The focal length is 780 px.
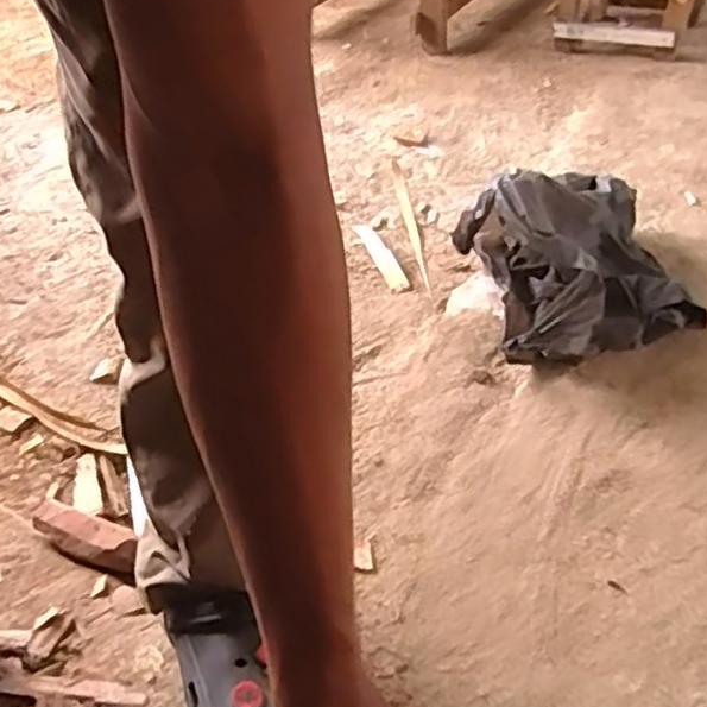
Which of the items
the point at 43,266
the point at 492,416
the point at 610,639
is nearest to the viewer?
the point at 610,639

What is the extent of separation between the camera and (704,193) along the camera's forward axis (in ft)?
3.950

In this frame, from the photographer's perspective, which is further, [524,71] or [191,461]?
[524,71]

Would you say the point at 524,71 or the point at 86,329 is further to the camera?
the point at 524,71

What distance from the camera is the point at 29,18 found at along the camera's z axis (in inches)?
91.14

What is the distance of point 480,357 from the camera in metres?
0.948

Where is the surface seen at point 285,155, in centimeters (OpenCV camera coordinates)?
(-2.3, -6.7, 25.6)

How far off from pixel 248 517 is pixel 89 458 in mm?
564

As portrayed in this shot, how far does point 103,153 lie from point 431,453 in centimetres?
54.6

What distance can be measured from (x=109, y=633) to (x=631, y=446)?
1.749 ft

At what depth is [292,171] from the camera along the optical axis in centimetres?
26.3

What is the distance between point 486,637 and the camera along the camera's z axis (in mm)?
681

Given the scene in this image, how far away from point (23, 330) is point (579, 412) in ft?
2.357

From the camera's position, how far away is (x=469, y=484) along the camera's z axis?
80.9 cm

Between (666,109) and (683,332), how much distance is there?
68.7 centimetres

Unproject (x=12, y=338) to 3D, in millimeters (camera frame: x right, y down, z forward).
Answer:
(-458, -22, 1024)

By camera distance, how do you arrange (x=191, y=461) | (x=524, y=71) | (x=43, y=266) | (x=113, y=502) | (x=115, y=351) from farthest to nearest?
(x=524, y=71) > (x=43, y=266) > (x=115, y=351) > (x=113, y=502) > (x=191, y=461)

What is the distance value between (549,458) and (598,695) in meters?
0.243

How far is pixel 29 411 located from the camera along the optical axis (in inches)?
35.40

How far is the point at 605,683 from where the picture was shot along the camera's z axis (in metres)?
0.642

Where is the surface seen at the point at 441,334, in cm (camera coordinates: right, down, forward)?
(10.8, -2.6, 98.0)

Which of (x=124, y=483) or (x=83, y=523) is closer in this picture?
(x=83, y=523)

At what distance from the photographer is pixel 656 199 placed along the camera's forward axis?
1.201 m
